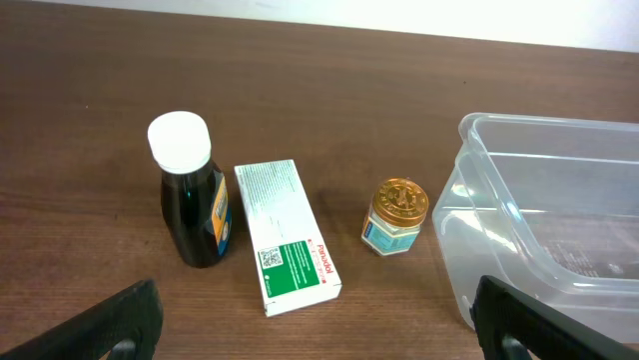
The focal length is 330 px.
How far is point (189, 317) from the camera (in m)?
0.211
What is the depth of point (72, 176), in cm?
28.1
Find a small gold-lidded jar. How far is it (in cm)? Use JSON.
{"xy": [397, 210], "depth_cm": 22.8}
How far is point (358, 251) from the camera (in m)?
0.258
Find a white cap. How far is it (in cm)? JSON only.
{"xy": [178, 131], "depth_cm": 17.2}
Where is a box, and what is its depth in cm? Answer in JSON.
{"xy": [301, 283], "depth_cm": 20.8}
